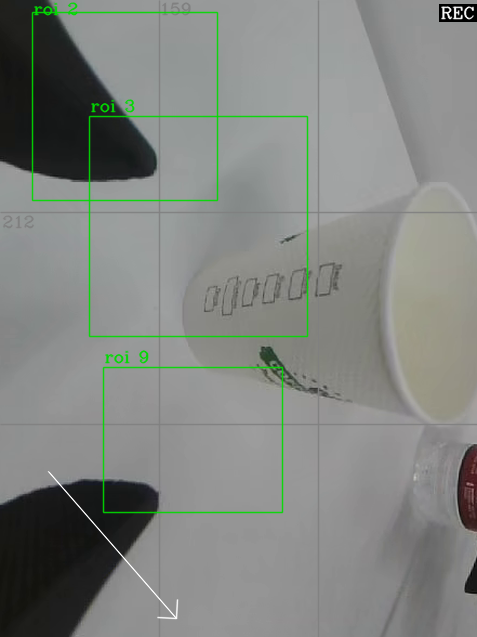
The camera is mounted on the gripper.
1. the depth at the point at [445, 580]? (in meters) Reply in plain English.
The point at [445, 580] has a depth from the camera of 0.452 m.
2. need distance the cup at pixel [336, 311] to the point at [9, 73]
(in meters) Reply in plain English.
Taking depth into account, the cup at pixel [336, 311] and the point at [9, 73] are 0.127 m apart.
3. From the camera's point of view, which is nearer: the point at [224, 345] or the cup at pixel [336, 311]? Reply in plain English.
Weighing the point at [224, 345] against the cup at pixel [336, 311] for camera distance, the nearer is the cup at pixel [336, 311].
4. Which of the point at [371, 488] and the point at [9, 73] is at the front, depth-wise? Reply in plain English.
The point at [371, 488] and the point at [9, 73] differ in depth, and the closer of them is the point at [9, 73].
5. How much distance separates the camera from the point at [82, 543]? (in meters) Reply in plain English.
The depth of the point at [82, 543] is 0.088 m.
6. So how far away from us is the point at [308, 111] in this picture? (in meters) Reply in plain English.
The depth of the point at [308, 111] is 0.335 m.
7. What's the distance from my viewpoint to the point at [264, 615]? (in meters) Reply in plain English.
Seen from the camera, the point at [264, 615] lies at a depth of 0.290 m.
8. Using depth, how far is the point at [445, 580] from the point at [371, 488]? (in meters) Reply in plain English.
The distance separating the point at [445, 580] and the point at [371, 488] is roughly 0.154 m.
